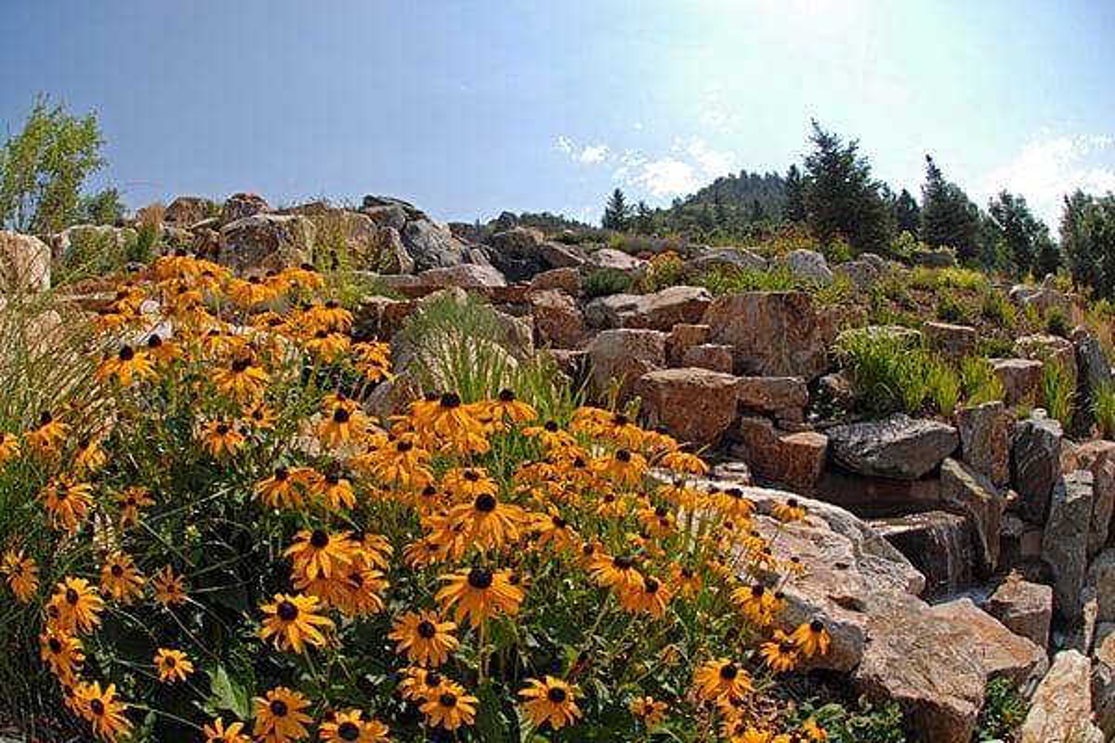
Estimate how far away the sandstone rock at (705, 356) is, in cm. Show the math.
Opposite edges: (683, 356), (734, 363)
Physical size ~ 38.8 cm
Apparent size = sqrt((734 - 683)**2 + (363 - 356)**2) = 51 px
Focal length ~ 890 px
Distance from the camera = focal length * physical size / apparent size = 890 * 38.8 / 51 = 677.1 cm
